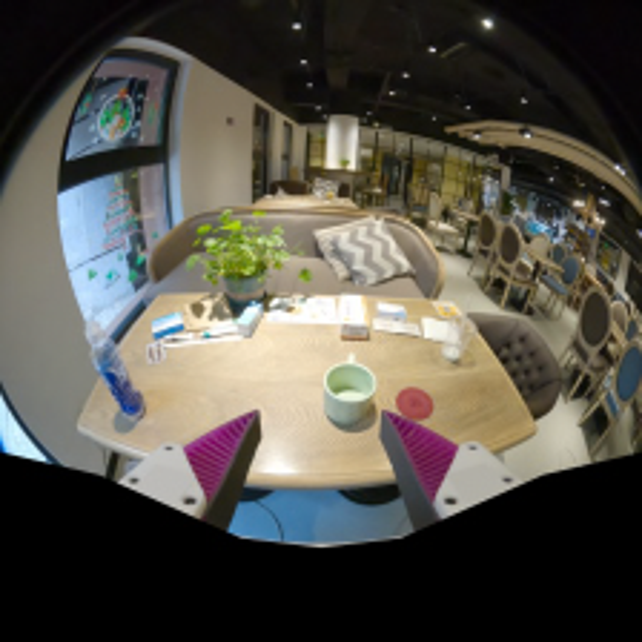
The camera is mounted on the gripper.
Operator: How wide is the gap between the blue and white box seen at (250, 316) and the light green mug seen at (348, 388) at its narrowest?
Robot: 11 inches.
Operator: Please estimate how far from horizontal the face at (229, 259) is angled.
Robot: 69°.
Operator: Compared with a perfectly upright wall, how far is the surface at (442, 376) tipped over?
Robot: 90°.
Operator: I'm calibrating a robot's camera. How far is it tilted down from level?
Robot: 37°.
